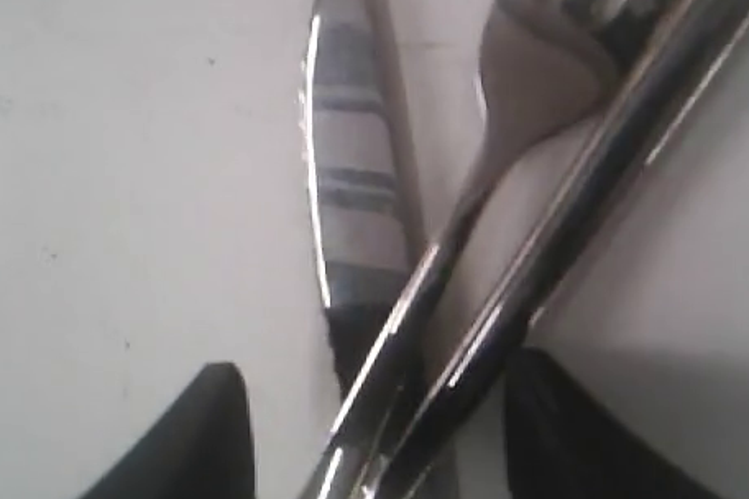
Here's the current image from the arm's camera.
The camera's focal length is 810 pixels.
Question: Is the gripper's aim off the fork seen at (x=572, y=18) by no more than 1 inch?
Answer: no

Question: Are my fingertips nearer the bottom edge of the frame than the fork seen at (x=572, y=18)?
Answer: yes

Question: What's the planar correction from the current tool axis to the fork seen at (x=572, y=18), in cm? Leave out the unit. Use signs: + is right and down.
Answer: (3.1, -6.2)

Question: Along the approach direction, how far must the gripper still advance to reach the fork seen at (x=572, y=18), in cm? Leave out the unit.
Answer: 2.1

